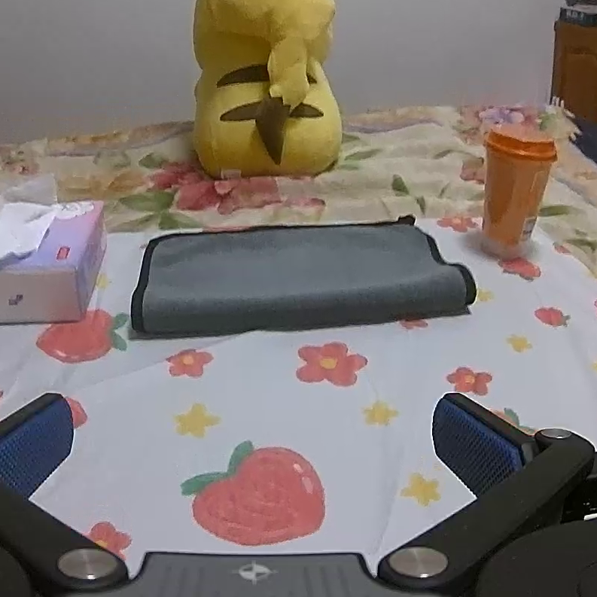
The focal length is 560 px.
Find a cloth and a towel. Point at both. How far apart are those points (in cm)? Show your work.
Cloth: pixel (591, 351), depth ≈ 42.0 cm
Towel: pixel (297, 279), depth ≈ 50.2 cm
Gap across the image ≈ 26.0 cm
Depth gap = 50.2 - 42.0 = 8.2 cm
Total distance = sqrt(gap across the image^2 + depth gap^2) = sqrt(26.0^2 + 8.2^2) = 27.3 cm
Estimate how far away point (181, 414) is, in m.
0.374
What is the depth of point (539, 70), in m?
1.864
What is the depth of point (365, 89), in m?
1.853
